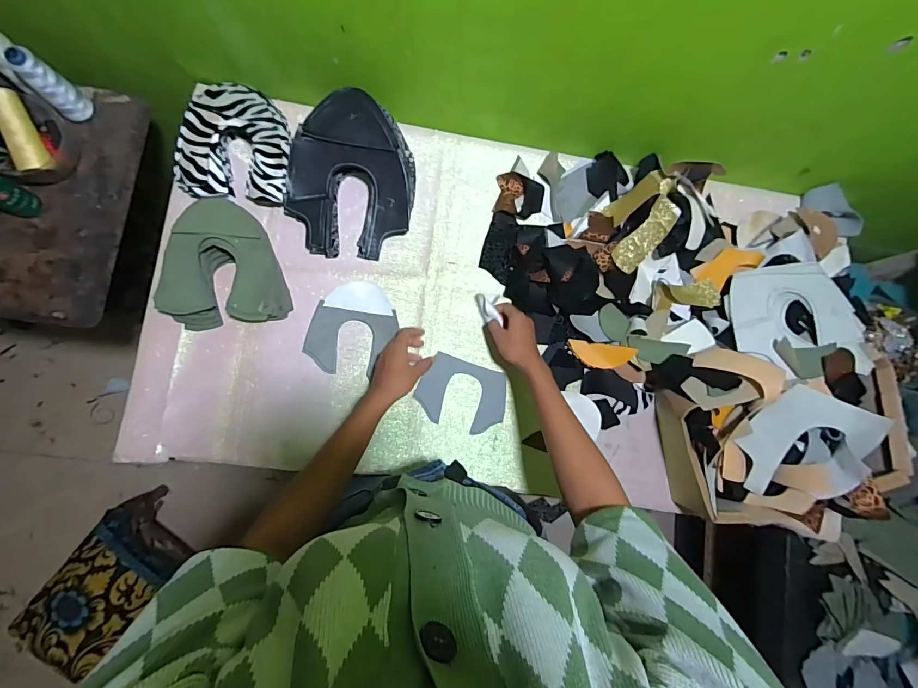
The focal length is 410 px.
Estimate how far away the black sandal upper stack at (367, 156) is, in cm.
64.4
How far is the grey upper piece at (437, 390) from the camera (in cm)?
68.3
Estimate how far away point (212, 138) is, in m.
0.604
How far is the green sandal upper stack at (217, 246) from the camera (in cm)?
61.7
